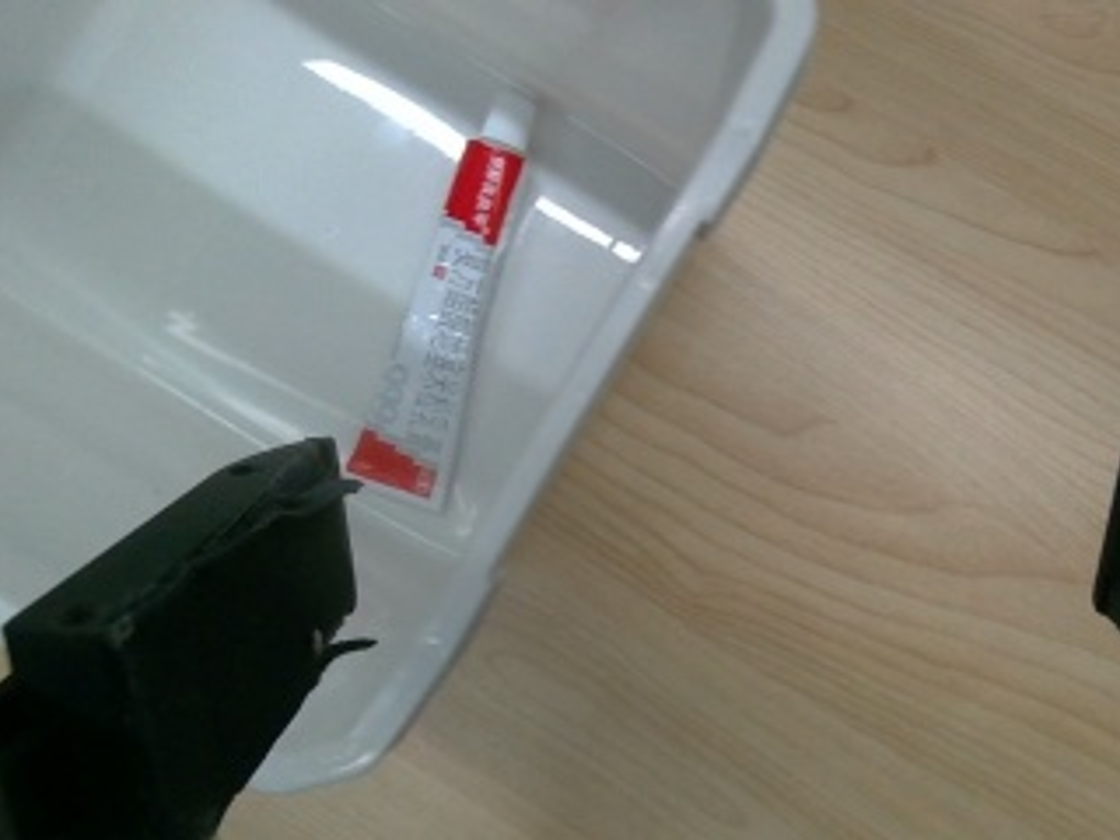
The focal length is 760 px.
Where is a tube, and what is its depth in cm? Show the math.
Location: (442, 334)
Edges: (394, 488), (530, 117)
Span in pixels = √((530 - 394)² + (488 - 117)²) = 395 px
Actual span ≈ 13.3 cm
Depth = focal length · actual span / span in pixels = 760 · 13.3 / 395 = 25.6 cm
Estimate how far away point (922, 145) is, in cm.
25.7
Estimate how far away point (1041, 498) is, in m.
0.256
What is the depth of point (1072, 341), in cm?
25.6
